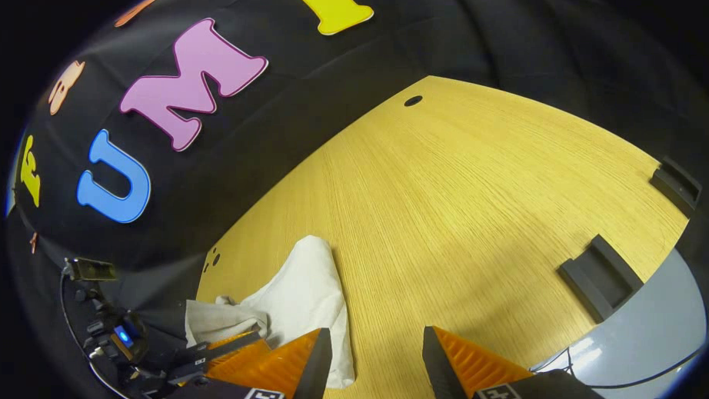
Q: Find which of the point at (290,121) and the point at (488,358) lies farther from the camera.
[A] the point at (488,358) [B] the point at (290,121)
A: [B] the point at (290,121)
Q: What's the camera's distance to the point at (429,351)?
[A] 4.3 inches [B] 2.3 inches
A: [A] 4.3 inches
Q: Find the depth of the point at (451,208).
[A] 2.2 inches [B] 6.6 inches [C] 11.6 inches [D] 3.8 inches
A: [C] 11.6 inches
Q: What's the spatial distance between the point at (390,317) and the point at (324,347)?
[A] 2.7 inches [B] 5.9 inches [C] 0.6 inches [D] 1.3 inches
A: [B] 5.9 inches
